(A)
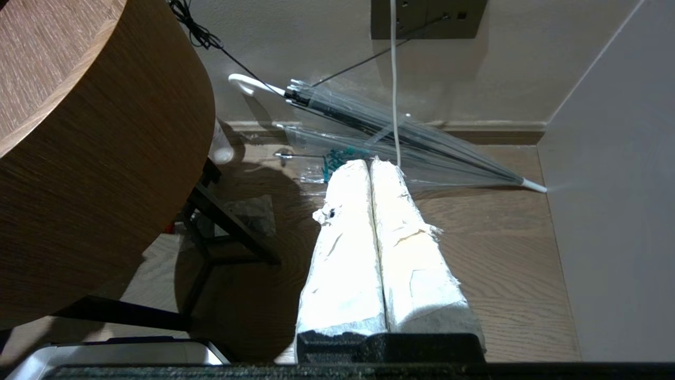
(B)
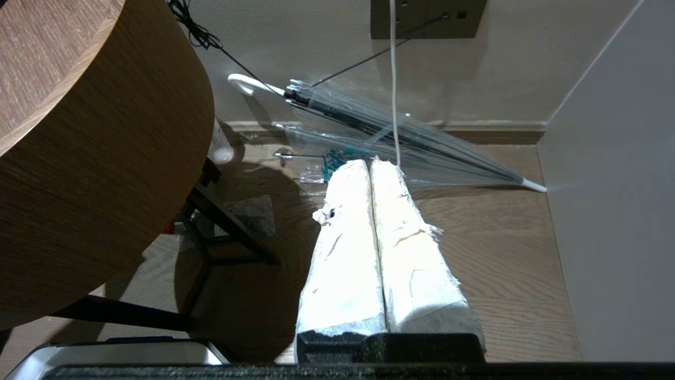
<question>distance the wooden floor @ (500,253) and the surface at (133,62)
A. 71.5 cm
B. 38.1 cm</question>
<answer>A</answer>
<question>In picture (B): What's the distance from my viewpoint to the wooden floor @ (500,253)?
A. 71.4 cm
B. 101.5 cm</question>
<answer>A</answer>
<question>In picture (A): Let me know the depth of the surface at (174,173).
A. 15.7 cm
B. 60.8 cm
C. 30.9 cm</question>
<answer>C</answer>
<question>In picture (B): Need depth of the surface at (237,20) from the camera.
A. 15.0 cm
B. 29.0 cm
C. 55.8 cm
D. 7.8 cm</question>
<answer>C</answer>
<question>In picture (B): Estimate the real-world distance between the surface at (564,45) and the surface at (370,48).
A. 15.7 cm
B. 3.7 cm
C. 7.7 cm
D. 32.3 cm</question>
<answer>D</answer>
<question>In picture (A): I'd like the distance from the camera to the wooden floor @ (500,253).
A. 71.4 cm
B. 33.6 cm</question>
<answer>A</answer>
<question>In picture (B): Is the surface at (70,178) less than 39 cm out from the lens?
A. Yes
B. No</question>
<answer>A</answer>
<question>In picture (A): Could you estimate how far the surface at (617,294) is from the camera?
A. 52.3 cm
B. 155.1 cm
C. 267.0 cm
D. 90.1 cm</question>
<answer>A</answer>
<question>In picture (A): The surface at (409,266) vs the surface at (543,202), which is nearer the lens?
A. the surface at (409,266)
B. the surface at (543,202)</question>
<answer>A</answer>
